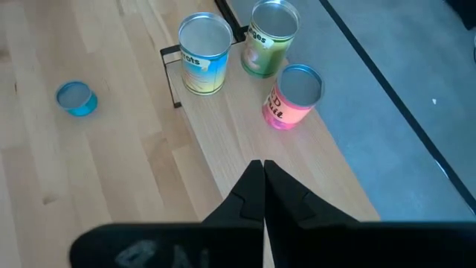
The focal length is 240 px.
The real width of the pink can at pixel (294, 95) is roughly 5.6 cm.
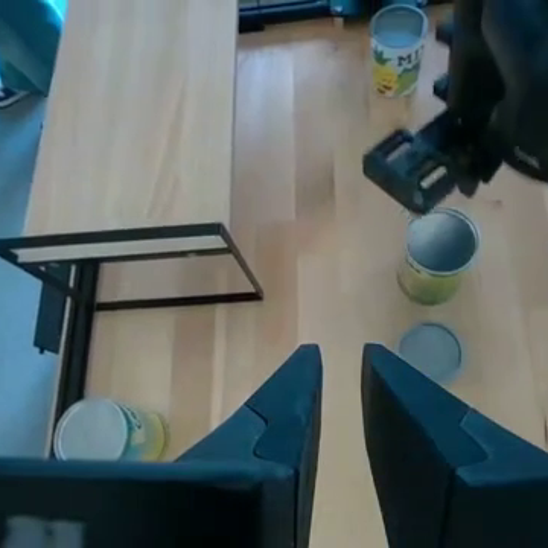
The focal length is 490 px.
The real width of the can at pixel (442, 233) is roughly 5.9 cm.
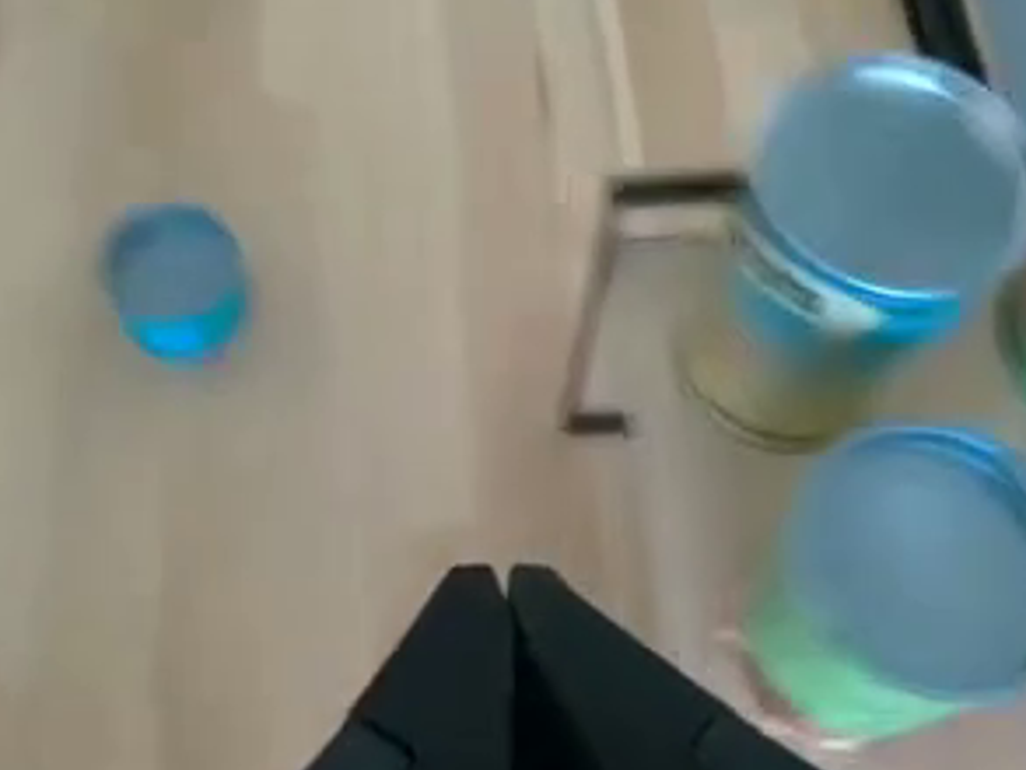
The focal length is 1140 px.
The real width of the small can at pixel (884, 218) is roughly 6.0 cm.
